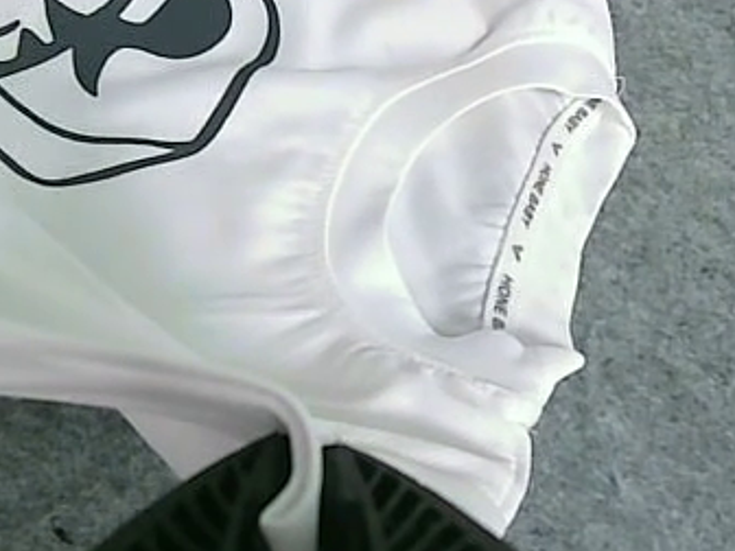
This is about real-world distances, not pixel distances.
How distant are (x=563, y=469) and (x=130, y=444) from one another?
0.113 metres

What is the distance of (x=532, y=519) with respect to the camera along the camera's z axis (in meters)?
0.256

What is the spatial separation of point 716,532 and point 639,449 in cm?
3.0

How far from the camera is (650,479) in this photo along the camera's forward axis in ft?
0.892

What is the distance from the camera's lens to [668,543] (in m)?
0.264

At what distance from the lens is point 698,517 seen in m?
0.271

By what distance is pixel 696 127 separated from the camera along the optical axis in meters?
0.341

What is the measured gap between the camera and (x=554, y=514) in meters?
0.258

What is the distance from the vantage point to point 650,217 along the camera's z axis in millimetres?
316

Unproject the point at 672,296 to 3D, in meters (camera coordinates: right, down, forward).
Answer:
(0.094, 0.006, 0.304)

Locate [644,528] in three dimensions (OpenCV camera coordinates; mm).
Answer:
(74, 67, 264)

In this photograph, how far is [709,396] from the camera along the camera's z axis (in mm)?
290

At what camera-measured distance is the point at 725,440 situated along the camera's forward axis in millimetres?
285

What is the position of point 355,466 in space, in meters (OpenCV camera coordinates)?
(-0.001, 0.023, 0.122)

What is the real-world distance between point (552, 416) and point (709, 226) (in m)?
0.096
